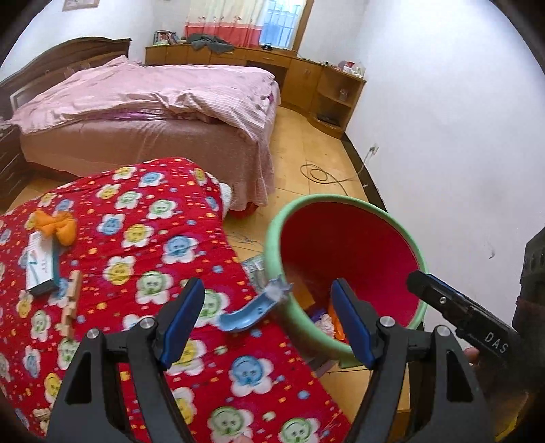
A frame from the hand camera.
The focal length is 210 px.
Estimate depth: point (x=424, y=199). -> 35.5 inches
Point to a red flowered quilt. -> (x=136, y=239)
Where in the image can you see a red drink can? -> The camera can't see the red drink can from here.
